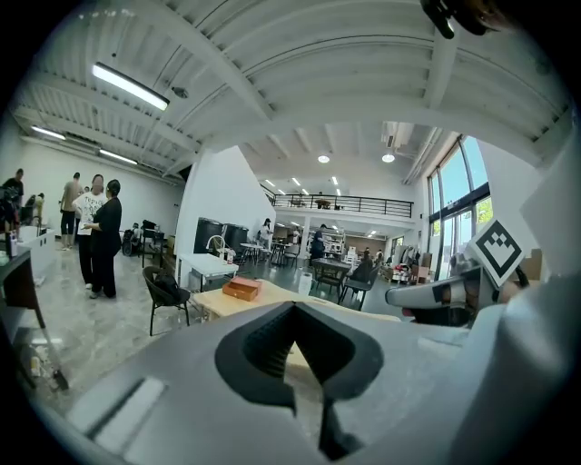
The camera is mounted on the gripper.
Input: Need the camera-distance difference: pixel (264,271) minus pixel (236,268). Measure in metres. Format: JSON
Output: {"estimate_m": 1.92}
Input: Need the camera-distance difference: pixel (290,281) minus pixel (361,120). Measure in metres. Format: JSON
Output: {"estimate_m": 1.87}
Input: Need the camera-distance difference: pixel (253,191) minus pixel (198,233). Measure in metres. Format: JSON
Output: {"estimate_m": 1.98}
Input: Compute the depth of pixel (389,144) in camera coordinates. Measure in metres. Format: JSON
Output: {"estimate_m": 3.59}
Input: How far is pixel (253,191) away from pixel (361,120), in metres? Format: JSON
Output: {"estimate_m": 3.95}
